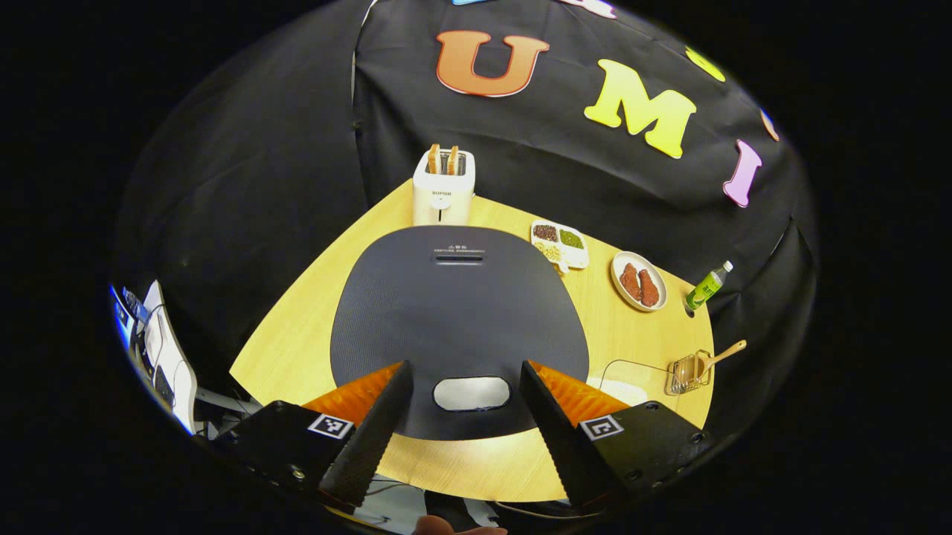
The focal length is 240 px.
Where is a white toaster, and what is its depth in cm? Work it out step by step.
Location: (444, 194)
Edges: (413, 188), (474, 188)
Span in the image = 474 − 413 = 61 px
Real span ≈ 10.5 cm
Depth = focal length × real span / span in the image = 240 × 10.5 / 61 = 41.3 cm
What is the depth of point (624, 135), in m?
0.450
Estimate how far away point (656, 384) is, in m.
0.321
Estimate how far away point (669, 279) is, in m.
0.542
